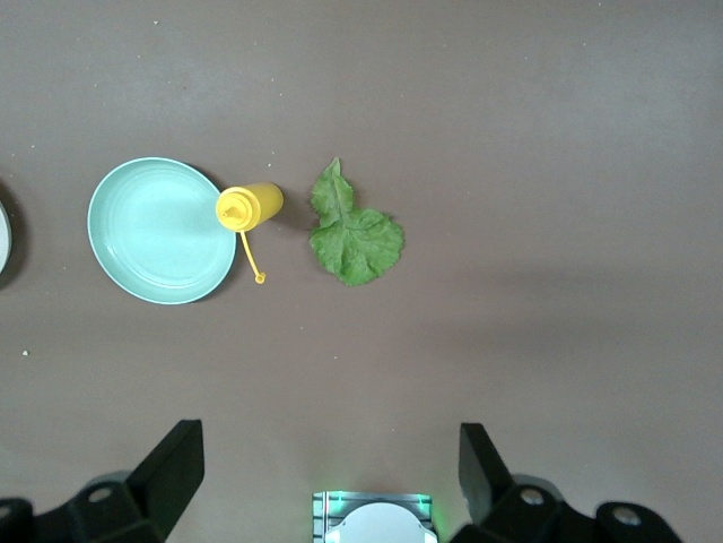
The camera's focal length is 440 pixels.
Q: Is pixel column 301, row 489 nearer than 0.3 m to the camera or not? Write 1 for yes and 0 for no.
A: 0
Q: Please report the distance between the lens and pixel column 293, row 361.
A: About 0.66 m.
Q: What's the distance from my viewpoint to pixel column 231, row 319?
A: About 0.64 m.
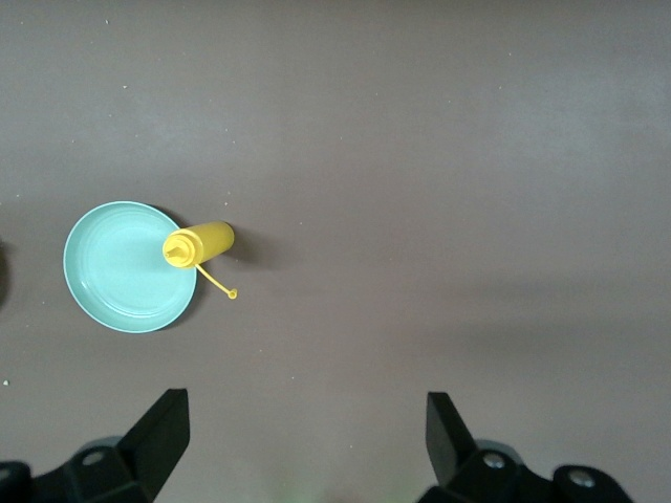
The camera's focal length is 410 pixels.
Q: Is pixel column 87, row 387 nearer than 0.34 m to the camera or not? Write 1 for yes and 0 for no.
A: 0
Q: Please report the distance between the lens and pixel column 510, row 101.
A: About 0.57 m.
Q: What's the distance from my viewpoint to pixel column 134, row 187?
A: About 0.60 m.
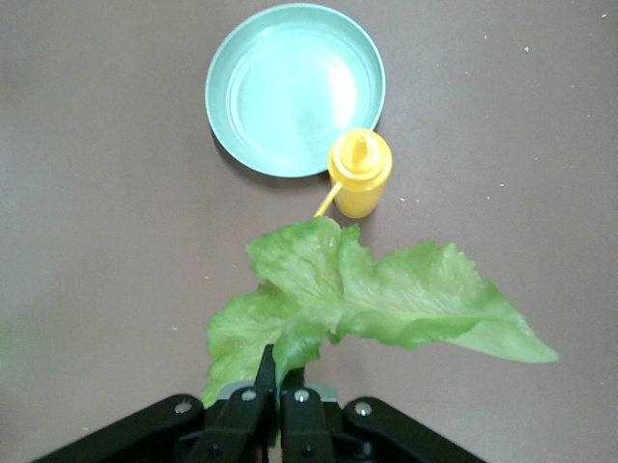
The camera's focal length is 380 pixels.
Q: Is pixel column 484, row 85 nearer than 0.27 m to the camera or not? Write 1 for yes and 0 for no.
A: 0
Q: Please report the distance between the lens and pixel column 276, row 416.
A: About 0.13 m.
Q: What's the distance from my viewpoint to pixel column 479, row 449?
A: About 0.37 m.
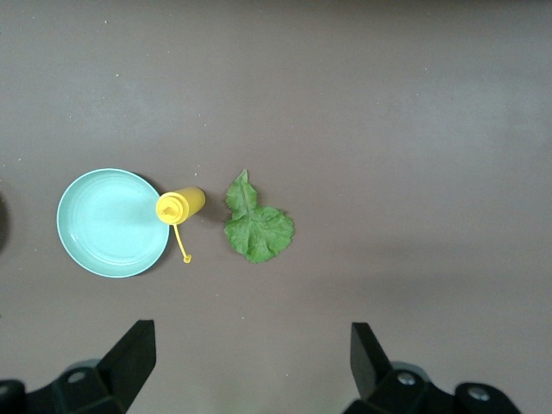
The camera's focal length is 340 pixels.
Q: Is pixel column 324, row 363 nearer than 1 m to the camera or not? Write 1 for yes and 0 for no.
A: 1
Q: Please report the distance between the lens and pixel column 440, row 227.
A: About 0.64 m.
Q: What's the distance from my viewpoint to pixel column 104, row 259?
A: About 0.62 m.
